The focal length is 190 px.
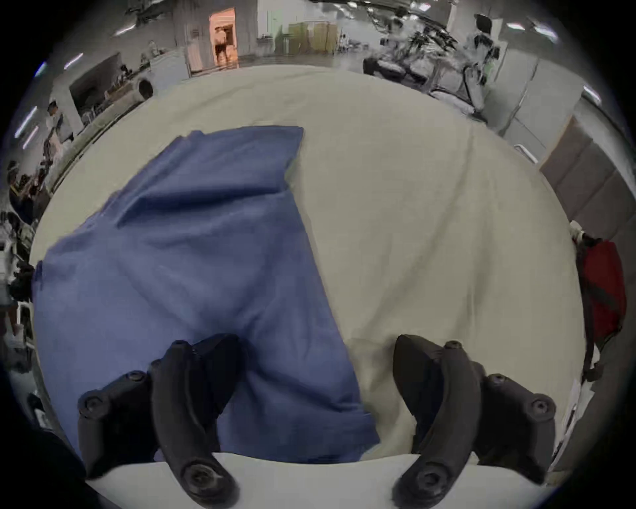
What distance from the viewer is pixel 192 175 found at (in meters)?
0.137

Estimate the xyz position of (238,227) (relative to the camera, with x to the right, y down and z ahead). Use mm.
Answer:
(-55, -18, 120)

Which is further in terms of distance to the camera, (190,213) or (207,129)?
(207,129)

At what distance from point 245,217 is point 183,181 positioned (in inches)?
3.27

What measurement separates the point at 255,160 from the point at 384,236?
12.6cm

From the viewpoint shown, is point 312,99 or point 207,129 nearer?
point 207,129

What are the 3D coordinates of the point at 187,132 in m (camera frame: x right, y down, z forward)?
(-0.192, -0.181, 0.194)

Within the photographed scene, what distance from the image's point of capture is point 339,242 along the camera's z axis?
11.9 centimetres

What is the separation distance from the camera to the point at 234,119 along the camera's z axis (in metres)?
0.202

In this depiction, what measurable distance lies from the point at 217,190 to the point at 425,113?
1.276ft

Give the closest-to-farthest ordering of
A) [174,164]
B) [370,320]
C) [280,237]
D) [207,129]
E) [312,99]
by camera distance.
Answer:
[370,320] → [280,237] → [174,164] → [207,129] → [312,99]

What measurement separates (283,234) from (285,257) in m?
0.016

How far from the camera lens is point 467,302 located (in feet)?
0.340

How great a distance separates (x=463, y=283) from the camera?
11.0 cm

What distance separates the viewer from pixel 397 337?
95 mm

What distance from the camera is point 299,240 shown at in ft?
0.396

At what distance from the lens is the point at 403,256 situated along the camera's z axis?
0.117 metres

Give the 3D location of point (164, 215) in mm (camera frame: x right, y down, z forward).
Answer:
(-131, -33, 124)

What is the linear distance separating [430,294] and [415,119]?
29.3 cm

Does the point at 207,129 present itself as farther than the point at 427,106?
No

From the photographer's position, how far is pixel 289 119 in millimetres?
197

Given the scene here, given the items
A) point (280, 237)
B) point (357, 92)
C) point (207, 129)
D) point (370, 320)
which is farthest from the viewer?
point (357, 92)

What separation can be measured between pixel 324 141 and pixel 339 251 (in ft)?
0.422
